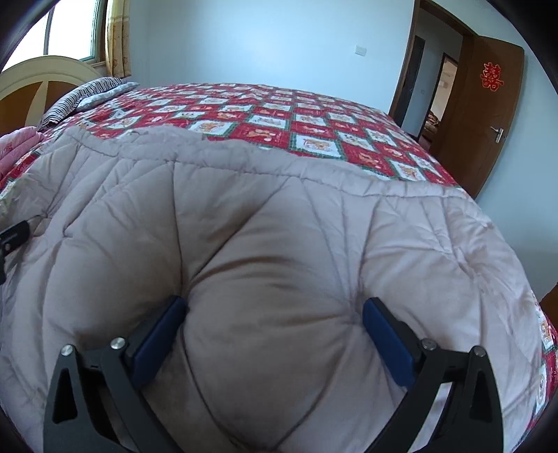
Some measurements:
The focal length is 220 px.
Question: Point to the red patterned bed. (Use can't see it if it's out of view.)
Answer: (x=314, y=115)

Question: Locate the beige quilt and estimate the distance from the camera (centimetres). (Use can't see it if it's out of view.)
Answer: (x=279, y=244), 12cm

